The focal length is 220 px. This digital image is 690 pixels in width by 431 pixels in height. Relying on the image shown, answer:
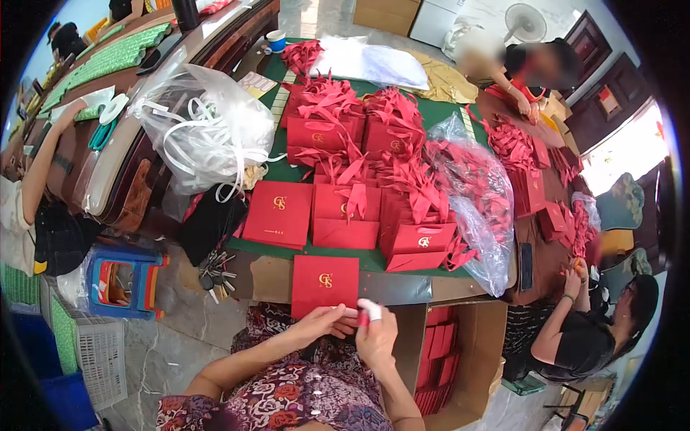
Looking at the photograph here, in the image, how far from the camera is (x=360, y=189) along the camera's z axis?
44.9 cm

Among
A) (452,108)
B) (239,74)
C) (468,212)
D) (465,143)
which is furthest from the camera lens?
(452,108)

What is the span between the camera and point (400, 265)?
469mm

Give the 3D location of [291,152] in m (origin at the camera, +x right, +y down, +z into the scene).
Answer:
(-0.098, -0.139, 0.479)

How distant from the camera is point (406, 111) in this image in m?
0.477

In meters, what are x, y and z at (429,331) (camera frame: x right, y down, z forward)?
(0.347, 0.437, 0.684)

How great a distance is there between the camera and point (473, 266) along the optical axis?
19.47 inches

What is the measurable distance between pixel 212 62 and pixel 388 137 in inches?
18.81

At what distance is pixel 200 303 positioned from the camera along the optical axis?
2.650ft

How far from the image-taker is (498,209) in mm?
469

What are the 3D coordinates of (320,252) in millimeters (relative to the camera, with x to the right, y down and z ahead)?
(-32, 83, 479)

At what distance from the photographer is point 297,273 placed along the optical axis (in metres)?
0.462

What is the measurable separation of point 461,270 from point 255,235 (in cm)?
50.9

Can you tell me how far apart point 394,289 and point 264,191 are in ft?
1.240

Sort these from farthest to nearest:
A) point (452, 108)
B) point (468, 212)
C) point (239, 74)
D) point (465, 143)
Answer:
1. point (452, 108)
2. point (239, 74)
3. point (465, 143)
4. point (468, 212)

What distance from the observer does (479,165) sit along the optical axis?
476mm

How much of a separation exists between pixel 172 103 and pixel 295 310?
507mm

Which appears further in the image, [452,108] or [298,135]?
[452,108]

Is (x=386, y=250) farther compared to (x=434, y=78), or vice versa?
(x=434, y=78)

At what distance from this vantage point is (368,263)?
483mm

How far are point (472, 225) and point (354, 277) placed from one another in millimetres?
284

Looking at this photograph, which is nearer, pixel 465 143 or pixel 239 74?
pixel 465 143

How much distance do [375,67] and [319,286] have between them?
2.221 feet
